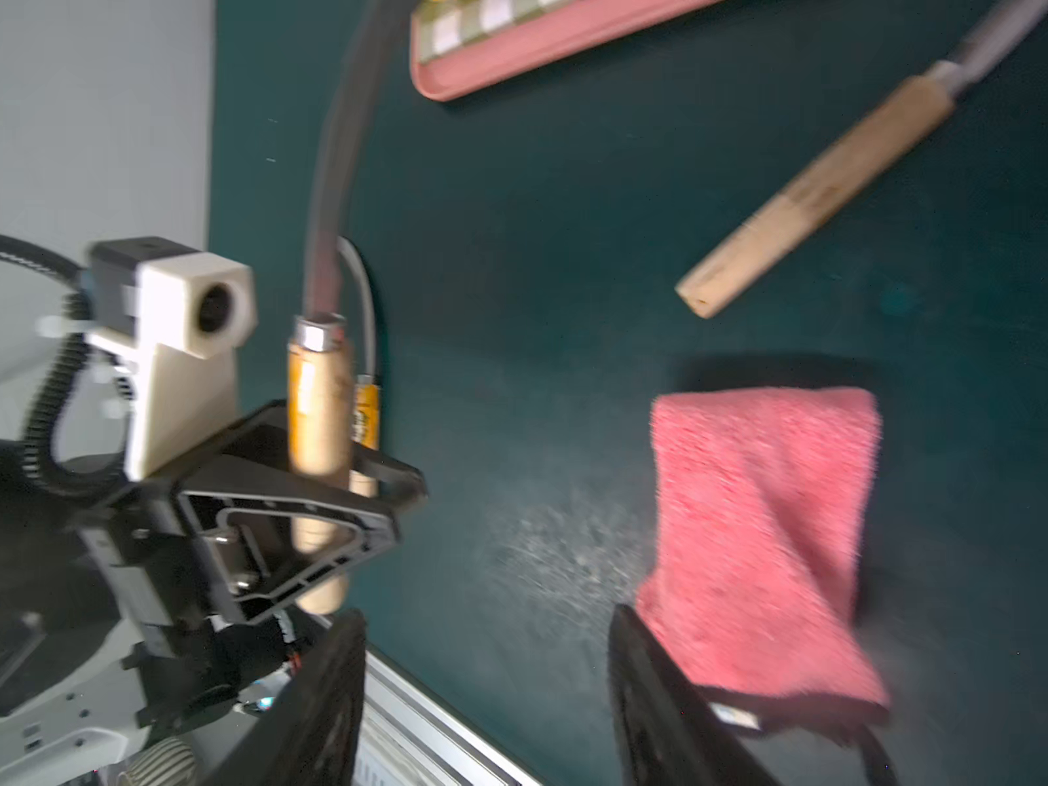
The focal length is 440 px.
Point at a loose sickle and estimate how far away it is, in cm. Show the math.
Location: (815, 197)
Edge pixels: (850, 128), (886, 169)
Apparent span = sqrt((886 - 850)**2 + (169 - 128)**2) = 55 px
Physical span ~ 2.5 cm
Depth = focal length * physical span / apparent span = 440 * 2.5 / 55 = 20.0 cm
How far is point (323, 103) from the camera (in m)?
0.472
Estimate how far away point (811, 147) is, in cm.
23.2
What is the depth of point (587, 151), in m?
0.303
